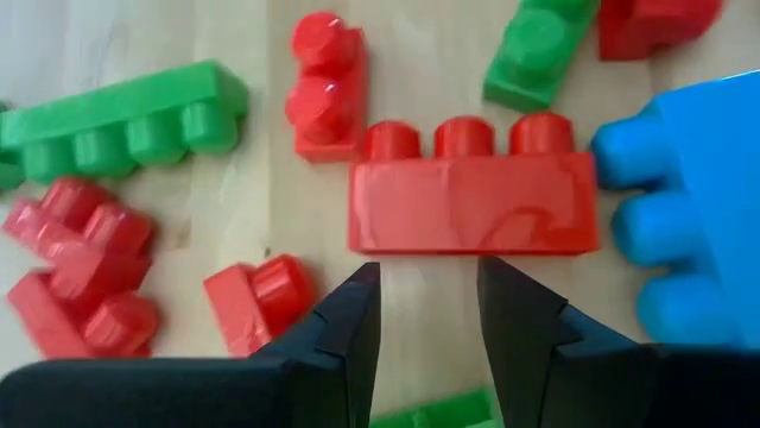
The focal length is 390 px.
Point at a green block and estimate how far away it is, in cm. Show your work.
Position in the image: (550, 24)
Endpoints: (505, 31), (569, 63)
Span in pixels = sqrt((569 - 505)^2 + (63 - 31)^2) = 72 px
Actual span ≈ 2.9 cm
Distance = focal length * actual span / span in pixels = 390 * 2.9 / 72 = 15.7 cm
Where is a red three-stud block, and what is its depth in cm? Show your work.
Position in the image: (470, 201)
Endpoints: (350, 183), (594, 183)
Span in pixels = 594 - 350 = 244 px
Actual span ≈ 9.3 cm
Distance = focal length * actual span / span in pixels = 390 * 9.3 / 244 = 14.9 cm
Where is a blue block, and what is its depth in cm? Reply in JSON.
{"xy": [679, 150], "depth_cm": 13.9}
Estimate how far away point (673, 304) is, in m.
0.134
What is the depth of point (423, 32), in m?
0.199
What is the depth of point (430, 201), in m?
0.152
